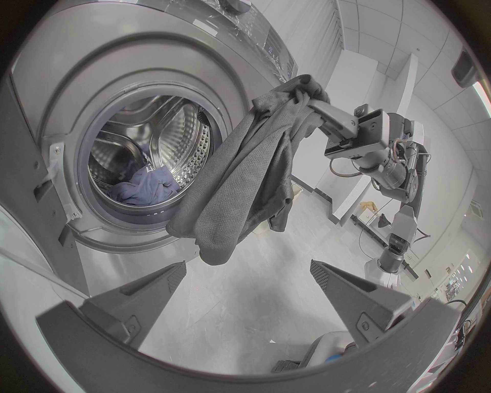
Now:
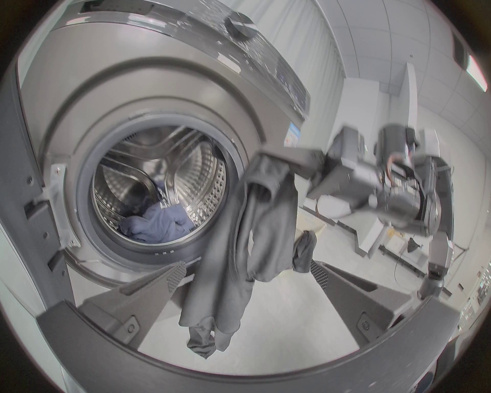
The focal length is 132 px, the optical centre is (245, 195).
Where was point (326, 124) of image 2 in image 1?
hidden
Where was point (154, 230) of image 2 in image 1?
[143, 194]
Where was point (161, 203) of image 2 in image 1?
[147, 167]
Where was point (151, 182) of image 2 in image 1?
[136, 147]
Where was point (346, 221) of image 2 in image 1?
[324, 189]
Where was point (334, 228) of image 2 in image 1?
[311, 194]
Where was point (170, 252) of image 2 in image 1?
[160, 213]
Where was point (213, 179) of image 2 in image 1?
[196, 141]
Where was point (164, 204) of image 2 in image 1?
[149, 168]
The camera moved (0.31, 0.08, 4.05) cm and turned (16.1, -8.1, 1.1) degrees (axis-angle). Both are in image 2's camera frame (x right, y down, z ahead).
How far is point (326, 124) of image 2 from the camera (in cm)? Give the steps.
Match in image 1: hidden, so can't triangulate
Depth: about 168.3 cm
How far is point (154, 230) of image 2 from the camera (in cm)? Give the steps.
Match in image 1: (143, 194)
Lens distortion: too large to triangulate
Depth: about 33.1 cm
